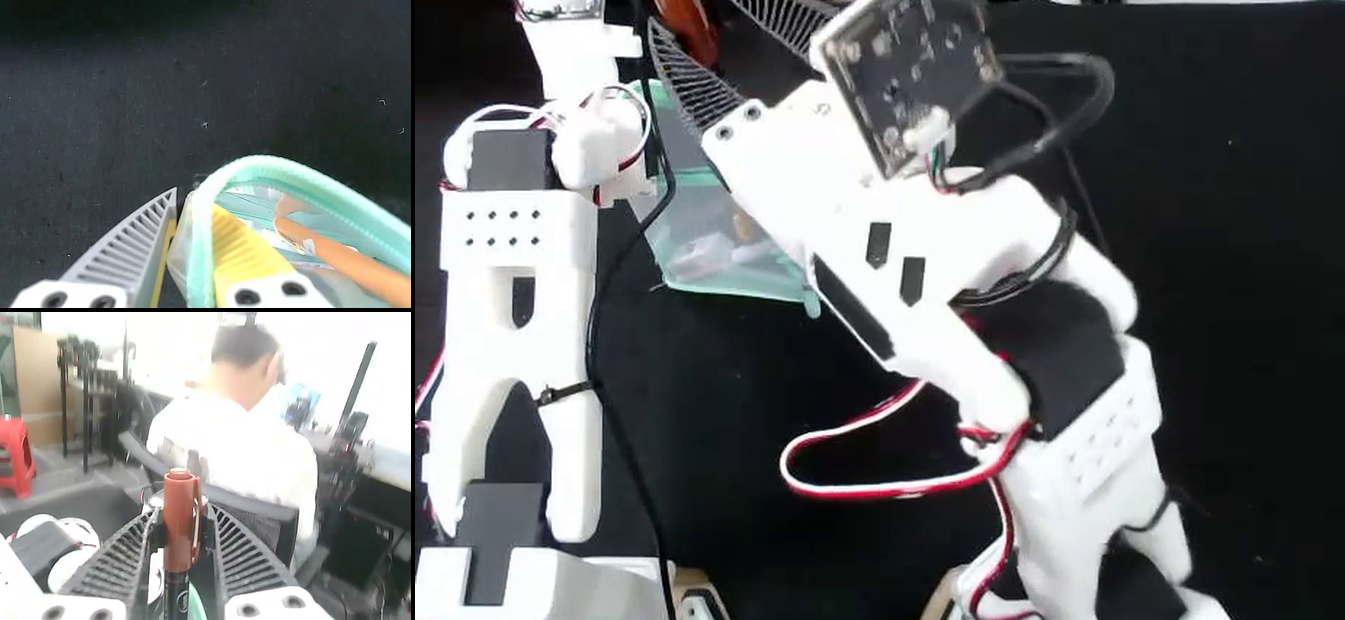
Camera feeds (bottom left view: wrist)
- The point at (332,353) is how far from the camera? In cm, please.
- About 171.9 centimeters from the camera.
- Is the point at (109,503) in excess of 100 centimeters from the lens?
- nope
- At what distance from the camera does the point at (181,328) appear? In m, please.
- I'd say 2.205 meters.
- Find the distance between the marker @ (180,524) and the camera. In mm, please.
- Depth: 129 millimeters.
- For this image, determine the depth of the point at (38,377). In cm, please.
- I'd say 202.3 centimeters.
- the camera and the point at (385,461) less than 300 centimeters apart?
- yep
